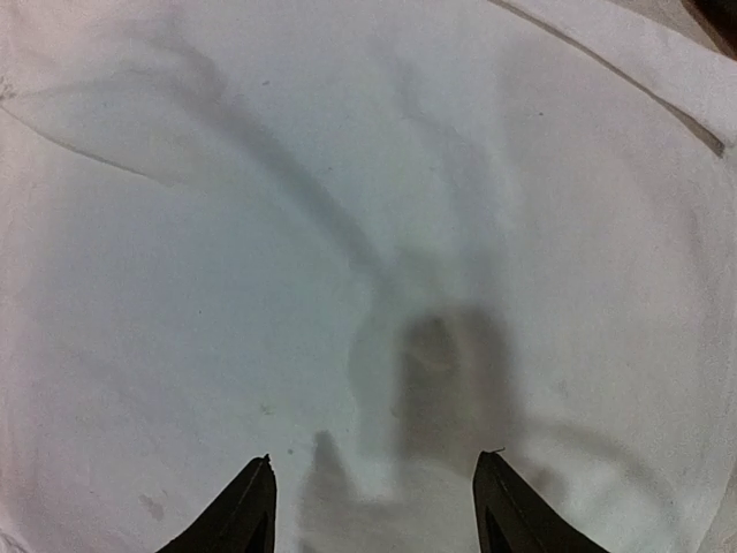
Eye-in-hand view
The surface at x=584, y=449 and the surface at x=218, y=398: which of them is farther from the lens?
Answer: The surface at x=218, y=398.
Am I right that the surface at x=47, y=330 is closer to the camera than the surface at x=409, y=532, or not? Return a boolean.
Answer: False
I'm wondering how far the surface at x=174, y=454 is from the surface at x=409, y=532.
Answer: 0.11 m.
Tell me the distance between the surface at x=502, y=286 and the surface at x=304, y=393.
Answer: 0.08 m.
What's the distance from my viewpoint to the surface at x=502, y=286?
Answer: 0.14 m.
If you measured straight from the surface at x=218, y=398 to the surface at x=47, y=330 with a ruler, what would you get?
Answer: 0.12 m.
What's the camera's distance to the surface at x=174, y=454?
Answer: 0.15 m.
